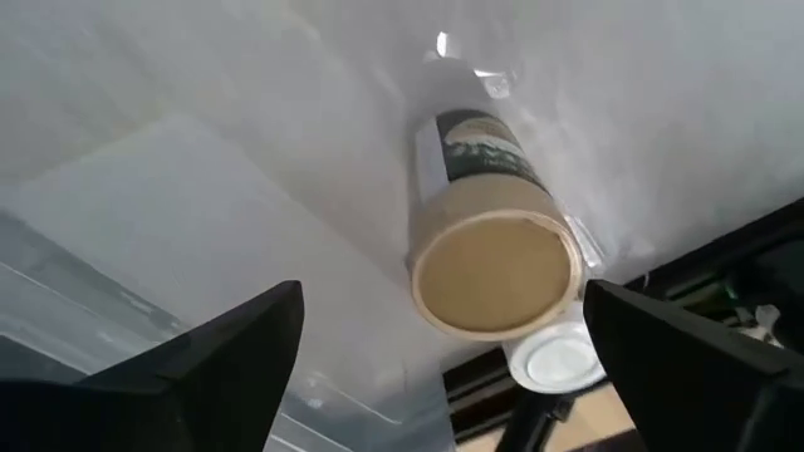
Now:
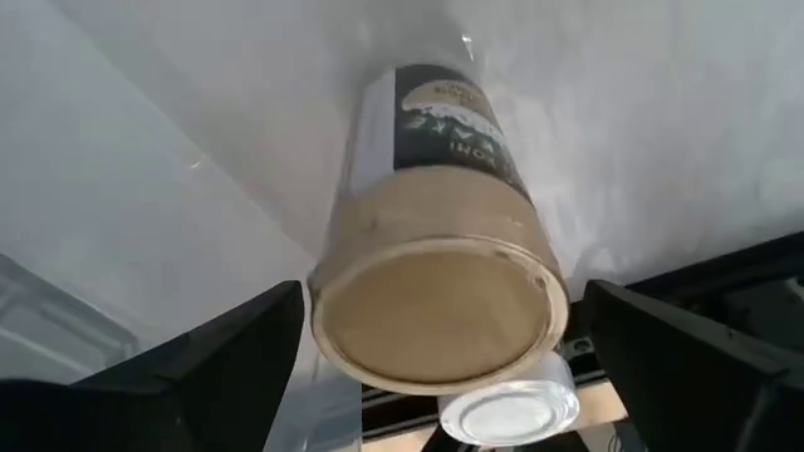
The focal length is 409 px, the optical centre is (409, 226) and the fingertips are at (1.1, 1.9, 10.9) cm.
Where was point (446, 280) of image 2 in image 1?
[494, 240]
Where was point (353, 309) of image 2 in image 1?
[441, 273]
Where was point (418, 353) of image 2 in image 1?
[485, 303]
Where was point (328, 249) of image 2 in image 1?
[411, 242]
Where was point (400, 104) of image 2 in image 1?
[444, 141]
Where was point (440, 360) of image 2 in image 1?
[498, 308]
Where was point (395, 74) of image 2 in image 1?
[435, 120]
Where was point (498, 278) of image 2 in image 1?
[528, 235]
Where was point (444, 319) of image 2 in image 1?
[497, 273]
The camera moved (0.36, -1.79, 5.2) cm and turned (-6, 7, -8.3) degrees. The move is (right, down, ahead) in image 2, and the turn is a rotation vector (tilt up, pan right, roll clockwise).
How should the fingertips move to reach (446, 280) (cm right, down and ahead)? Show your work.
In image 1: (494, 240)
Lens distortion: small
Without the rotation = (494, 240) rotated by (6, -7, 8.3) degrees = (443, 206)
Shift in y = 206 - 280 = -74 px
Pixels from centre = 206 - 226 = -20 px
Depth = (focal length × move down - pixels from centre × move ahead) / shift = (409 × (-1.79) - (-20) × 5.2) / (-74) = (-732.11 - (-104)) / (-74) = -628.11 / (-74) = 8.5 cm
Right of the camera = (x - centre x) × depth / focal length = (446 - 409) × 8.5 / 409 = 0.8 cm
Down from the camera = (y - centre y) × depth / focal length = (280 - 226) × 8.5 / 409 = 1.1 cm
Offset = (right, down, depth) - fingertips = (0.8, 1.1, 8.5) - (1.1, 1.9, 10.9) = (-0.3, -0.8, -2.4) cm
Is that point where the fingertips would close? maybe
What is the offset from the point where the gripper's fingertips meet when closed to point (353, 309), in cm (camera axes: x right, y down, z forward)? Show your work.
In image 1: (441, 273)
Lens distortion: small
Without the rotation = (441, 273) rotated by (6, -7, 8.3) degrees = (387, 231)
Shift in y = 231 - 309 = -78 px
Pixels from centre = 231 - 226 = 5 px
Depth = (focal length × move down - pixels from centre × move ahead) / shift = (409 × (-1.79) - 5 × 5.2) / (-78) = (-732.11 - 26) / (-78) = -758.11 / (-78) = 9.7 cm
Right of the camera = (x - centre x) × depth / focal length = (353 - 409) × 9.7 / 409 = -1.3 cm
Down from the camera = (y - centre y) × depth / focal length = (309 - 226) × 9.7 / 409 = 2.0 cm
Offset = (right, down, depth) - fingertips = (-1.3, 2.0, 9.7) - (1.1, 1.9, 10.9) = (-2.4, 0.1, -1.2) cm
Is that point where the fingertips would close? maybe
